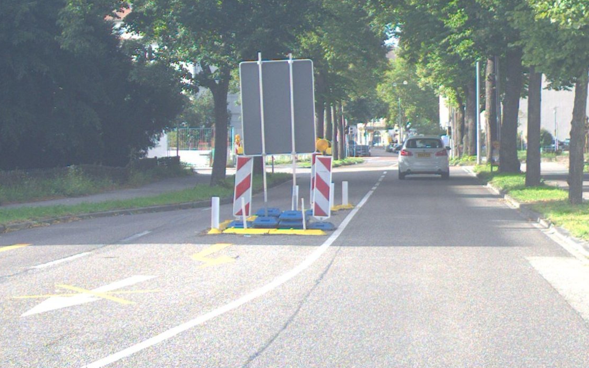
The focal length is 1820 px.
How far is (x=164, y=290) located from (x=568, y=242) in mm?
10686

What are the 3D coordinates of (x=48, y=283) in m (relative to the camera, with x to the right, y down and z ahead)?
(-2.59, 1.05, 19.15)

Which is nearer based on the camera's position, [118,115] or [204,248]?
[204,248]

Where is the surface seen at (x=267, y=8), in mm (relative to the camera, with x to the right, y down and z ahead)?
(-729, -4634, 48195)

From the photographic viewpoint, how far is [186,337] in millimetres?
14477

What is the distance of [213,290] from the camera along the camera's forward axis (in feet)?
62.3

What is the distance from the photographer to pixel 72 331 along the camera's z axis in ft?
48.3

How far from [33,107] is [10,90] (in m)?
0.90

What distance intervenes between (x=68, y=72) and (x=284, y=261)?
3568 cm

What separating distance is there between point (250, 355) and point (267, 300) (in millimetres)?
4582

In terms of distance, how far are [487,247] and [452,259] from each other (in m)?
2.50

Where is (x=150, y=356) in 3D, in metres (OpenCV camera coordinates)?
(-1.04, 1.24, 13.19)

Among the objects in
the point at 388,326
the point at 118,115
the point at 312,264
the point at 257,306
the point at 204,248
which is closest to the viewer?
the point at 388,326

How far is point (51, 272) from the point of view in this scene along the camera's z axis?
21.1 meters

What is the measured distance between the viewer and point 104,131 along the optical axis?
61025 millimetres

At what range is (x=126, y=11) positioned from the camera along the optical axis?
59496 mm

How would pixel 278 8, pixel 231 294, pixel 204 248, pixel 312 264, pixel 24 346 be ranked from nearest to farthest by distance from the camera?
pixel 24 346
pixel 231 294
pixel 312 264
pixel 204 248
pixel 278 8

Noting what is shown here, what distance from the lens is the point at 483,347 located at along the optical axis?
46.5ft

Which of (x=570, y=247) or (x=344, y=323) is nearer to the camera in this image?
(x=344, y=323)

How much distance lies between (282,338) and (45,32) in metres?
43.6

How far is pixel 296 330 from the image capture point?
15.3 meters

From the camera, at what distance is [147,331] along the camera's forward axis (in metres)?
14.9
